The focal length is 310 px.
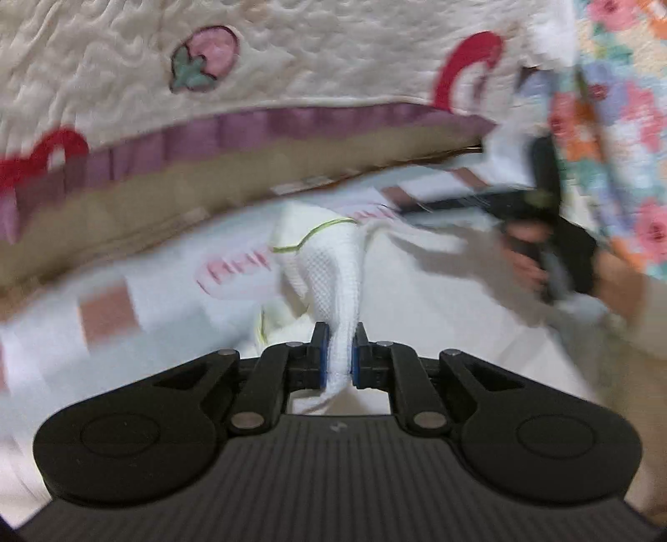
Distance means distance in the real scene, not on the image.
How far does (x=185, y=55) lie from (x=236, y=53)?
5.4 cm

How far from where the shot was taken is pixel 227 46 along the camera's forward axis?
0.241 m

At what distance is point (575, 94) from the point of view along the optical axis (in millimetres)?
465

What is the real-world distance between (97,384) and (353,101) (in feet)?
1.443

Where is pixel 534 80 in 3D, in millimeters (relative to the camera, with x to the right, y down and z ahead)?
(426, -385, 488)

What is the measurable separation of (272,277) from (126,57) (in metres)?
0.280

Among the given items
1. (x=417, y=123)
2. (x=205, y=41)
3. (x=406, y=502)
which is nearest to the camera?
(x=406, y=502)

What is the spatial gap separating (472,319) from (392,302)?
104 millimetres

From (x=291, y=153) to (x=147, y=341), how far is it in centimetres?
29.2

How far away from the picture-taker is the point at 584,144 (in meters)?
0.525

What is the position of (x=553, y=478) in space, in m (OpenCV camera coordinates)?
(0.039, 0.040, 0.035)

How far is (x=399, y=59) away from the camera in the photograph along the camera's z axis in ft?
1.157

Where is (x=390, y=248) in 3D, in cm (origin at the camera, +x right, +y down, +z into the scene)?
(6.7, -1.3, 39.1)

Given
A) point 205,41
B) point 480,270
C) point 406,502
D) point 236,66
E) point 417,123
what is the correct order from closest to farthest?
point 406,502, point 205,41, point 236,66, point 480,270, point 417,123

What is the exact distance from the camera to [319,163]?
0.437 meters

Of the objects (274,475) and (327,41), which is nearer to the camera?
(274,475)

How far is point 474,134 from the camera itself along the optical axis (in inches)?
23.17

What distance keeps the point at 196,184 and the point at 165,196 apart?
0.042 metres

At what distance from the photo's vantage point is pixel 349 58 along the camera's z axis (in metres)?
0.319

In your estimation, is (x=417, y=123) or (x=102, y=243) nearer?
(x=102, y=243)

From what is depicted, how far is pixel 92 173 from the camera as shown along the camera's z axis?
0.245 meters

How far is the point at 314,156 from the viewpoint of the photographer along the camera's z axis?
42.1cm

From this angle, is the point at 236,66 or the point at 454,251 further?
the point at 454,251
